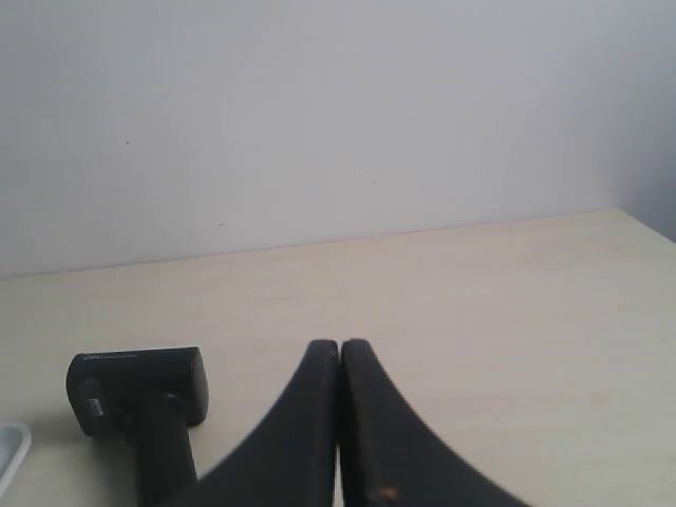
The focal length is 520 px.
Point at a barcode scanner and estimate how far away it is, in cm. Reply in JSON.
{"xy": [144, 395], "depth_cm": 39.0}
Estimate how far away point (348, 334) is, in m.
0.513
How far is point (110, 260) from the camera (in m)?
0.719
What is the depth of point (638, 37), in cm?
62.2
